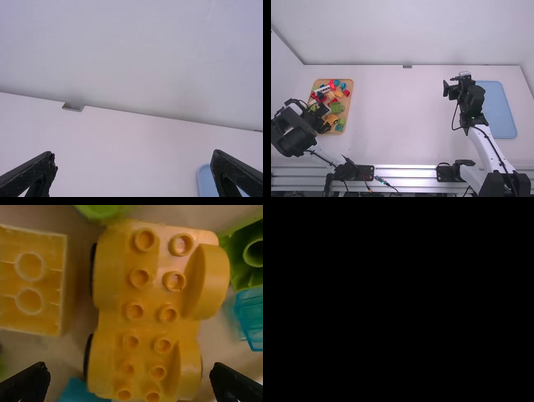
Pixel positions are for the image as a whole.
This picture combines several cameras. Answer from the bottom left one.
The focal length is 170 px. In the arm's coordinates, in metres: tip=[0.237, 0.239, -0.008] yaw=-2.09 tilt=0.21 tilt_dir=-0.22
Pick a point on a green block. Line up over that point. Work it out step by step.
Green block: pixel (245, 269)
Going straight down, the gripper lands at: (128, 371)
Gap right in the picture ≈ 0.063 m
Gap up in the picture ≈ 0.055 m
Picture right, in the arm's axes = (cos(yaw), sin(yaw)) = (cos(-2.09), sin(-2.09)) = (-0.496, -0.868)
Picture up, in the arm's axes = (-sin(yaw), cos(yaw)) = (0.868, -0.496)
Move = gap right × picture right + gap up × picture up = 0.063 × (-0.496, -0.868) + 0.055 × (0.868, -0.496) = (0.016, -0.082) m
Target = tip + move = (0.237, 0.239) + (0.016, -0.082) = (0.253, 0.157) m
Distance to move = √(0.016² + (-0.082)²) = 0.084 m
Already lined up (within 0.02 m)? 0.084 ≥ 0.02, so no
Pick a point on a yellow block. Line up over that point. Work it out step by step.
Yellow block: pixel (48, 278)
Going straight down, the gripper lands at: (128, 371)
Gap right in the picture ≈ -0.036 m
Gap up in the picture ≈ 0.052 m
Picture right, in the arm's axes = (cos(yaw), sin(yaw)) = (cos(-2.09), sin(-2.09)) = (-0.496, -0.868)
Picture up, in the arm's axes = (-sin(yaw), cos(yaw)) = (0.868, -0.496)
Move = gap right × picture right + gap up × picture up = -0.036 × (-0.496, -0.868) + 0.052 × (0.868, -0.496) = (0.063, 0.005) m
Target = tip + move = (0.237, 0.239) + (0.063, 0.005) = (0.300, 0.244) m
Distance to move = √(0.063² + 0.005²) = 0.063 m
Already lined up (within 0.02 m)? 0.063 ≥ 0.02, so no
